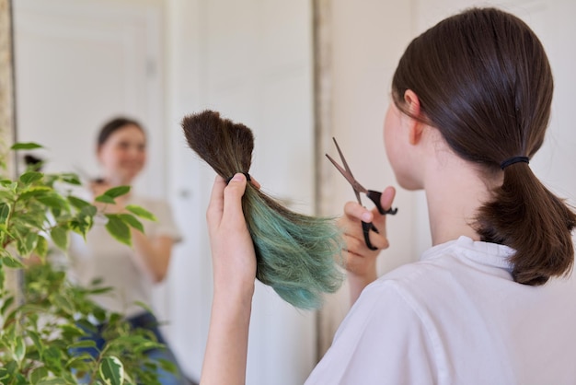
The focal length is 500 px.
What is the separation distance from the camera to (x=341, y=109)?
1.42m

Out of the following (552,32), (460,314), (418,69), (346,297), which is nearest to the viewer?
(460,314)

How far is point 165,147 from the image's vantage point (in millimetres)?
1219

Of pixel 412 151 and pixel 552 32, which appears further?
pixel 552 32

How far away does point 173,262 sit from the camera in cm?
126

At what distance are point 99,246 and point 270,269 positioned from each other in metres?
0.71

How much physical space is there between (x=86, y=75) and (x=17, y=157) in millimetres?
237

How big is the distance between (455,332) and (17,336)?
563 millimetres

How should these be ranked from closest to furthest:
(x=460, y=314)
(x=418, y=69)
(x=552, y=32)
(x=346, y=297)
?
(x=460, y=314), (x=418, y=69), (x=552, y=32), (x=346, y=297)

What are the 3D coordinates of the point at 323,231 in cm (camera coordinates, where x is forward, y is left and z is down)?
(61, -4, 5)

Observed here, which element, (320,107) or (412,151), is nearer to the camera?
(412,151)

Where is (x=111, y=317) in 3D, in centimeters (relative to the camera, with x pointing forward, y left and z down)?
(88, 31, 22)

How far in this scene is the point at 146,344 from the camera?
0.73 metres

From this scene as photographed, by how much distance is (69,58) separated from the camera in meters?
1.15

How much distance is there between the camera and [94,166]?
1.18 metres

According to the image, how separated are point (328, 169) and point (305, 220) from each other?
0.81m

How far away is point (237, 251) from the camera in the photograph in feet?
1.89

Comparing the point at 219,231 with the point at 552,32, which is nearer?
the point at 219,231

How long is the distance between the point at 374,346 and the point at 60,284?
64 centimetres

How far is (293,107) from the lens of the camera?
1416 mm

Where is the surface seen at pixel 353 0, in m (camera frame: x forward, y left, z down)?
(1.40, -0.18, -0.53)

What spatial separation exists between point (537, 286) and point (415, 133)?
250mm

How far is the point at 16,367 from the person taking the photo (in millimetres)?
672
